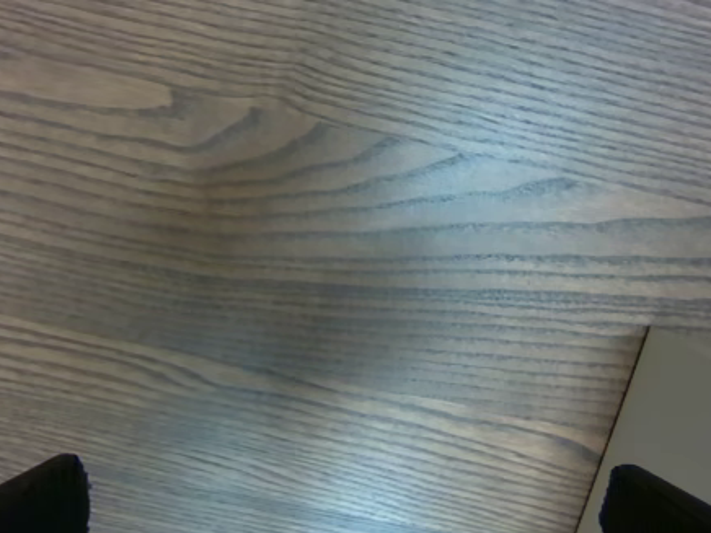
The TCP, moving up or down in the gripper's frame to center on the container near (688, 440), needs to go 0.074 meters down.
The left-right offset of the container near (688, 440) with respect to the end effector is 0.138 meters to the right.
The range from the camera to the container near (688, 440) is 0.213 meters.
